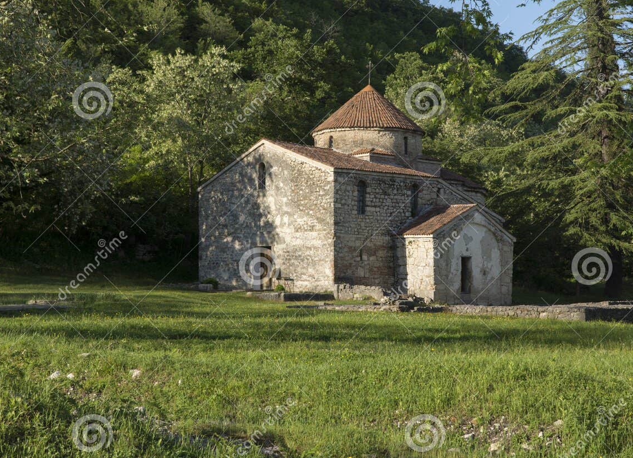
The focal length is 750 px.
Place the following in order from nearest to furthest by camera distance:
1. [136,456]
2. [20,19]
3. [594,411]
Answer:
[136,456] → [594,411] → [20,19]

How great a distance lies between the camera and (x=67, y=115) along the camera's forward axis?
24332mm

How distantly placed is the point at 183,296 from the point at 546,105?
1835 cm

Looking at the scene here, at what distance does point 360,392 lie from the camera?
9.26m

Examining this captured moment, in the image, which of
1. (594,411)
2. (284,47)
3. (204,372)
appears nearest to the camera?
(594,411)

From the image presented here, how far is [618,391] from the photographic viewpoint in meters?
8.84

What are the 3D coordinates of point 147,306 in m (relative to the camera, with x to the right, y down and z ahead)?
(-4.46, 2.03, 19.99)

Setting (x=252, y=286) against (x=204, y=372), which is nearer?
(x=204, y=372)

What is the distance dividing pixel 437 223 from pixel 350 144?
6.78 metres

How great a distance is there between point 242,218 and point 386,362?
2184 cm

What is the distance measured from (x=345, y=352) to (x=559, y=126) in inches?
933

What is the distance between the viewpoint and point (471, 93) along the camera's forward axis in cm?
859

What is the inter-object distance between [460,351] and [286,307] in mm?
10253

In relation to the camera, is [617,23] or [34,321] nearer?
[34,321]

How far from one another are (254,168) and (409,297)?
379 inches

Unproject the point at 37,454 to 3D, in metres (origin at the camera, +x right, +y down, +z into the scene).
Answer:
(-2.15, 1.74, 5.94)

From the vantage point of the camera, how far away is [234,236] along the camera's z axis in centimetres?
3256

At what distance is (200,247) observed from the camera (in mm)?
34022

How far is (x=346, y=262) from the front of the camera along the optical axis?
28.8 metres

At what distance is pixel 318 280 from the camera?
28893mm

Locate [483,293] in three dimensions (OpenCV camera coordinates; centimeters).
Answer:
(653, 253, 2921)

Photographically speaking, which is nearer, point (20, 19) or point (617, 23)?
point (20, 19)

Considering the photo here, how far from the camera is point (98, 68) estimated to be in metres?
29.7
